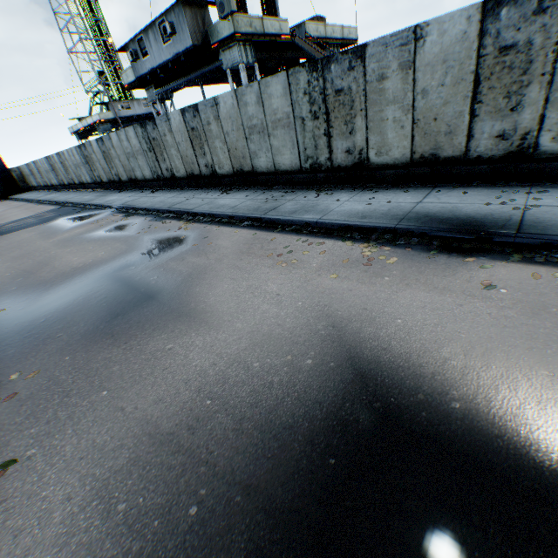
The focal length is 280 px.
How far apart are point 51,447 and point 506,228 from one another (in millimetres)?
6901

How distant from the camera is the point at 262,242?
6711 millimetres

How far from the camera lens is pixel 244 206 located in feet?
30.4

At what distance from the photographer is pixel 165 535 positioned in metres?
2.08

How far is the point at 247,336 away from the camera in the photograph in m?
3.86

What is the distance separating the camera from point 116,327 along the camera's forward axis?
4.71 metres

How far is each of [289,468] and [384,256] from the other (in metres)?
3.80

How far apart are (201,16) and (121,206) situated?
10797 millimetres

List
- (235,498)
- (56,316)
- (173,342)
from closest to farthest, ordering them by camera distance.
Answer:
(235,498) → (173,342) → (56,316)

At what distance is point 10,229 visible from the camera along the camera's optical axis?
15.6 meters

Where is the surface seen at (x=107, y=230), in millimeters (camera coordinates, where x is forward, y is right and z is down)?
(10922, -6707, -1894)

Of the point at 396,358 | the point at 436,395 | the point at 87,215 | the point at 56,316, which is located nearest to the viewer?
the point at 436,395

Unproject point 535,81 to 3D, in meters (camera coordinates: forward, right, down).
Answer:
(5.42, 4.99, -3.84)

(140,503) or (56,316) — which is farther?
(56,316)

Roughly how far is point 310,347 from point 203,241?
17.2 ft

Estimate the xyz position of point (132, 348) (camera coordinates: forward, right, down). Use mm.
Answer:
(4125, -2159, 1025)

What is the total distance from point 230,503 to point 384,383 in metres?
1.73

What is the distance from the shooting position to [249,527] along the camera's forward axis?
6.64 ft

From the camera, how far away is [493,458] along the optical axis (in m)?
2.10

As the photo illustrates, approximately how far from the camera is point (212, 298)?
491 cm

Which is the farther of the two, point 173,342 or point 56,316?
point 56,316

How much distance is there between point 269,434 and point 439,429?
4.83 feet
